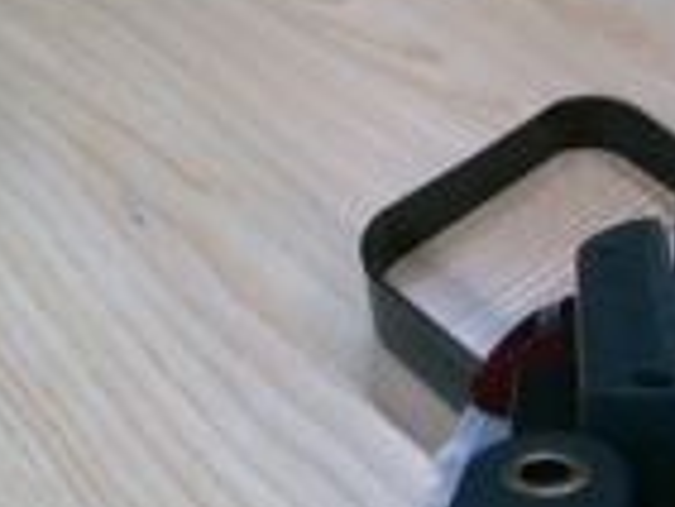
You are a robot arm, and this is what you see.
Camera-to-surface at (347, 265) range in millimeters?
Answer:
307 millimetres
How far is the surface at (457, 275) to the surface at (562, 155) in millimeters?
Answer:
56 millimetres
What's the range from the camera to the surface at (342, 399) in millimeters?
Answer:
276 millimetres
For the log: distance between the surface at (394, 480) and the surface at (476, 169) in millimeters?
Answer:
90 millimetres
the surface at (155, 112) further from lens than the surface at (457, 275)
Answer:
Yes
